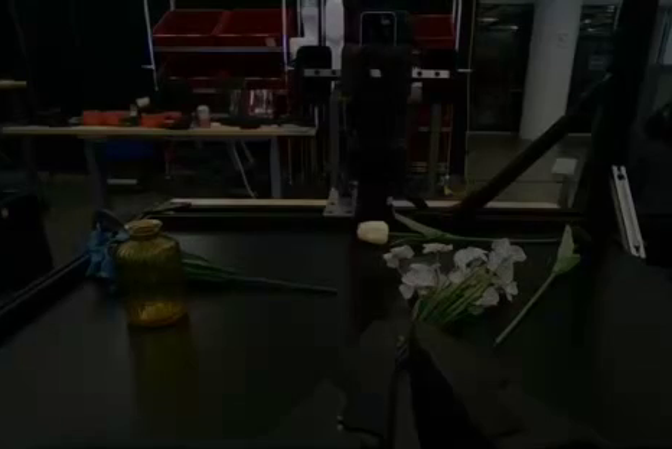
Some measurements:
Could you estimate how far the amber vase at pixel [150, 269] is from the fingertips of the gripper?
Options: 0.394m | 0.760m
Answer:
0.394m
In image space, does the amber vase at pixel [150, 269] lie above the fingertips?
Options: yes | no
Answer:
yes
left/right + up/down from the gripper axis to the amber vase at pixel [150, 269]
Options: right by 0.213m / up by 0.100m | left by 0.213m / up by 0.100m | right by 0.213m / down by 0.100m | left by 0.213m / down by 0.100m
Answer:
left by 0.213m / down by 0.100m
